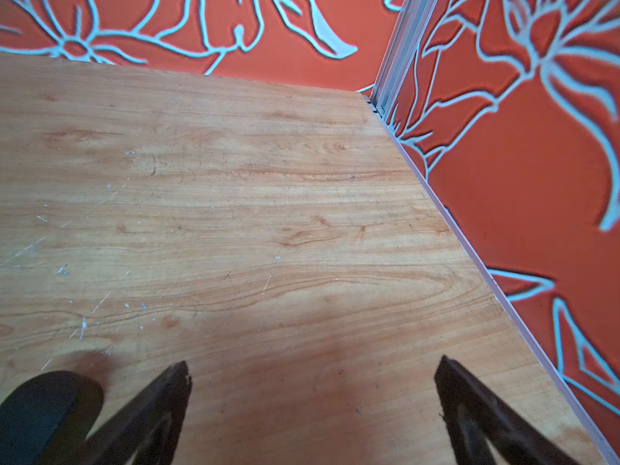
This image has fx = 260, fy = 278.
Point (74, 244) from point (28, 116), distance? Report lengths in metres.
0.169 m.
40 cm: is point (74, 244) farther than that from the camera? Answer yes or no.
No.
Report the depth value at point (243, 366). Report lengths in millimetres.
160 mm.
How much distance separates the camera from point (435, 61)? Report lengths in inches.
14.4 in.
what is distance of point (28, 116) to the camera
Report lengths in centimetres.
25.2 cm.
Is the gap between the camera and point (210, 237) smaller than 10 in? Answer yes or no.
Yes.
